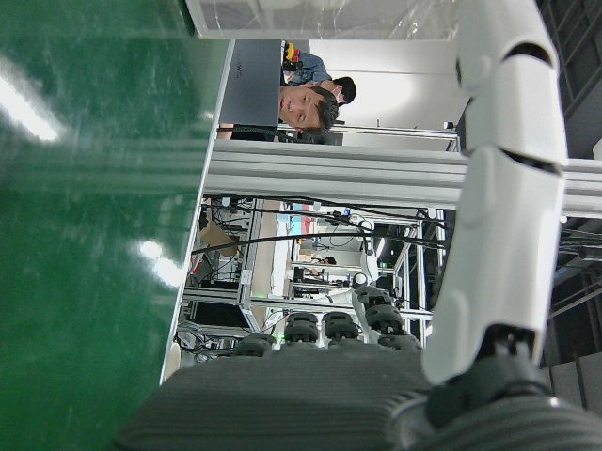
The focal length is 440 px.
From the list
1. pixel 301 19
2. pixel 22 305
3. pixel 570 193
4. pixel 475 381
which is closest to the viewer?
pixel 475 381

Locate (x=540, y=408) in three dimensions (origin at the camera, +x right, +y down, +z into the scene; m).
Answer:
(0.033, 0.025, 0.060)

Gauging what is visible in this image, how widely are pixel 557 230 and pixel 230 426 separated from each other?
6.2 centimetres

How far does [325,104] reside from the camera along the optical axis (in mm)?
1635

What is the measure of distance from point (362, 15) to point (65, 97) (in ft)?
0.60

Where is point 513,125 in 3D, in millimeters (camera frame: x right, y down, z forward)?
(36, -17, 74)

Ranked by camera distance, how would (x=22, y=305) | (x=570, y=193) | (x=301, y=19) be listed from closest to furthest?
(x=22, y=305) → (x=301, y=19) → (x=570, y=193)

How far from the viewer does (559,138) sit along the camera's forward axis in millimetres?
73

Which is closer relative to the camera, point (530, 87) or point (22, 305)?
point (530, 87)

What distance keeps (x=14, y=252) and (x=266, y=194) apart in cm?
37.8

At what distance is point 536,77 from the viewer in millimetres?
77

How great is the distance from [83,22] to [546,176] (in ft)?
0.52

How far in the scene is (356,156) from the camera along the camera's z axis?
1.641 ft

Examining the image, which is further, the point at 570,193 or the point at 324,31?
the point at 570,193

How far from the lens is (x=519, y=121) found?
2.90 inches

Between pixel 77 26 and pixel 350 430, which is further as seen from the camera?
pixel 77 26

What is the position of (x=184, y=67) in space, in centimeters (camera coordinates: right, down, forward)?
(-7.1, -9.8, 26.5)

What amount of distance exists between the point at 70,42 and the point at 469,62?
0.13 m

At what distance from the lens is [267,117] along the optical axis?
1.19 metres

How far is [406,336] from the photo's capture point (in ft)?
0.60

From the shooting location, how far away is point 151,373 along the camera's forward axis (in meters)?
0.24

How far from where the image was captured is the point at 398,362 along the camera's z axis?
0.09 meters

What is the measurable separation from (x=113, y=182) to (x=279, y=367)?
131 mm
